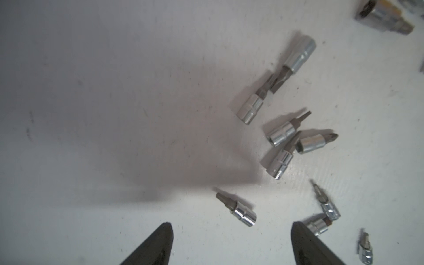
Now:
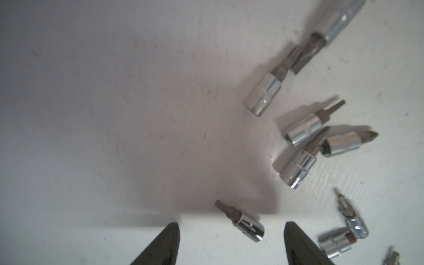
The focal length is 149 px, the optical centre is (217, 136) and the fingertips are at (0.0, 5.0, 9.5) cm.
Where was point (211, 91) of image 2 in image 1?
[212, 106]
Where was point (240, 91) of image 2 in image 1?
[233, 106]
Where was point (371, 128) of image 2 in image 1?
[333, 131]
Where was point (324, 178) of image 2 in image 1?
[301, 171]
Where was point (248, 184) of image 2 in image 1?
[241, 178]
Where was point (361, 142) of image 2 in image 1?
[325, 142]
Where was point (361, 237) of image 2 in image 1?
[334, 219]
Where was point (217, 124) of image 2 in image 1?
[216, 131]
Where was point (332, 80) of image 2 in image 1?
[300, 97]
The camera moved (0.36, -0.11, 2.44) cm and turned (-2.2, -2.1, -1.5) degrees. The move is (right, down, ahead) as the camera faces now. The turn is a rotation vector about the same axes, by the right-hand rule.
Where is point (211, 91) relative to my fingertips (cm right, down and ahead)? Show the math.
Same point in image 1: (212, 106)
Lens distortion: small
Without the rotation = (212, 106) rotated by (2.2, 2.1, 1.5) degrees = (218, 100)
Parallax in y = 100 − 91 = 9 px, too small to triangulate
Depth by eye ≈ 7.7 cm
Right of the camera = (x − centre x) × depth / focal length = (211 − 217) × 7.7 / 149 = -0.3 cm
Down from the camera = (y − centre y) × depth / focal length = (91 − 136) × 7.7 / 149 = -2.3 cm
Offset = (right, down, depth) − fingertips = (-0.3, -2.3, 7.7) − (0.0, 5.0, 9.5) = (-0.3, -7.3, -1.8) cm
Would closing now pinch that exact spot? no
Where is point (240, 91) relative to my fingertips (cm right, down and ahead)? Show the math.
Same point in image 1: (233, 106)
Lens distortion: small
Without the rotation = (233, 106) rotated by (2.2, 2.1, 1.5) degrees = (240, 100)
Parallax in y = 100 − 91 = 9 px, too small to triangulate
Depth by eye ≈ 7.8 cm
Right of the camera ≈ 1.2 cm
Down from the camera ≈ -2.2 cm
Offset = (right, down, depth) − fingertips = (1.2, -2.2, 7.8) − (0.0, 5.0, 9.5) = (1.2, -7.2, -1.7) cm
Would closing now pinch that exact spot? no
